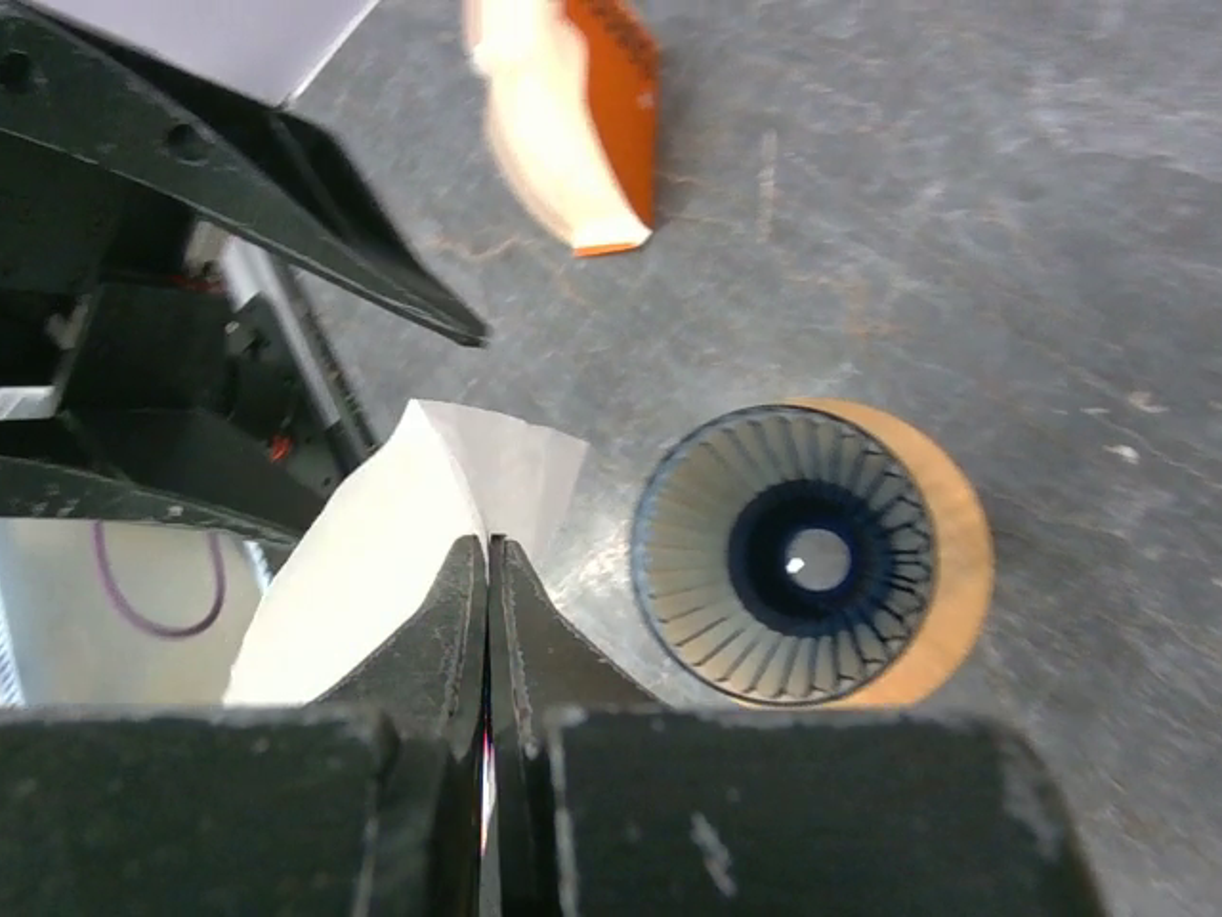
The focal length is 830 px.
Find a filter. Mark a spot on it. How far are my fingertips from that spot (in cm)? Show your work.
Where the fingertips would meet: pixel (487, 558), depth ≈ 14.9 cm
Filter: pixel (814, 572), depth ≈ 32.3 cm
Ahead = object depth − fingertip depth = 32.3 − 14.9 = 17.4 cm
Right of the fingertips ≈ 12.6 cm
Down from the fingertips ≈ 2.6 cm
Total distance = √(ahead² + right² + down²) = √(17.4² + 12.6² + 2.6²) = 21.6 cm
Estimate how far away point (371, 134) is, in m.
0.66
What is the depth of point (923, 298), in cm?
42.9
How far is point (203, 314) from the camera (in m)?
0.24
